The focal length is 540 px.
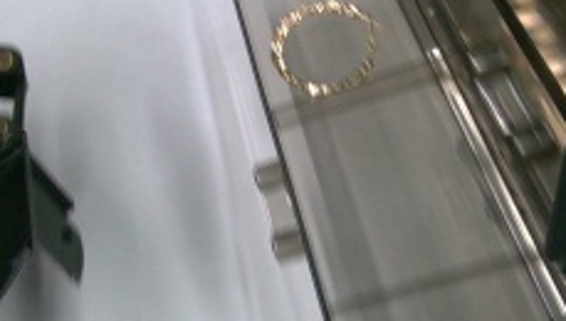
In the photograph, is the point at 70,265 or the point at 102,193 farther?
the point at 102,193

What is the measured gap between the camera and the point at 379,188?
0.776 feet

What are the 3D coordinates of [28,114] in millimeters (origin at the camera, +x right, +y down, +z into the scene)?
(-129, -23, 260)

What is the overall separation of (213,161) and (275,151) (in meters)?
0.029

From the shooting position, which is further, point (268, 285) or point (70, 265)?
point (268, 285)

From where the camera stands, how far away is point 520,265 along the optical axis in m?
0.221

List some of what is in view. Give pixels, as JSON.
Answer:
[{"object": "gold bracelet", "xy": [327, 48]}]

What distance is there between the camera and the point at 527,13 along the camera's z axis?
0.493ft

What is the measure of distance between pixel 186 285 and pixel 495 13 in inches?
6.09

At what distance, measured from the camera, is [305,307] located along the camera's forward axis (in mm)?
220

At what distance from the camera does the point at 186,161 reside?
24.7 cm

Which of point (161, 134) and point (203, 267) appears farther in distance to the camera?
point (161, 134)

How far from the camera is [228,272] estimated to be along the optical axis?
22.7 centimetres

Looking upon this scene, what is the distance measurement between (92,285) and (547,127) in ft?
0.596

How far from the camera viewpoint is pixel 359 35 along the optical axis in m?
0.266

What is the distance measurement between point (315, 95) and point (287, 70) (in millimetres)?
19

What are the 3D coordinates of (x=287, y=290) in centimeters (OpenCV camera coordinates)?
(0.1, 5.2, 22.3)

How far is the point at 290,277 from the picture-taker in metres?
0.225
